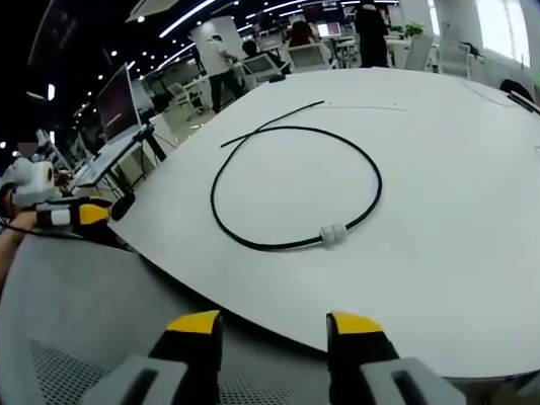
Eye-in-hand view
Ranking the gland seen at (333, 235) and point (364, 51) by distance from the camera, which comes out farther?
Point (364, 51) sits farther back.
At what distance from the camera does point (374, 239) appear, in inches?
About 9.4in.
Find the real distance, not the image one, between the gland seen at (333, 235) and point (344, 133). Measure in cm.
Just about 27.6cm.
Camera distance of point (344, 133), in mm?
The camera is 436mm from point (344, 133).
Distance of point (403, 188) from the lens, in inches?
Estimated at 10.9in.
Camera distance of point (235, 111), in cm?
It's about 81.7cm away.
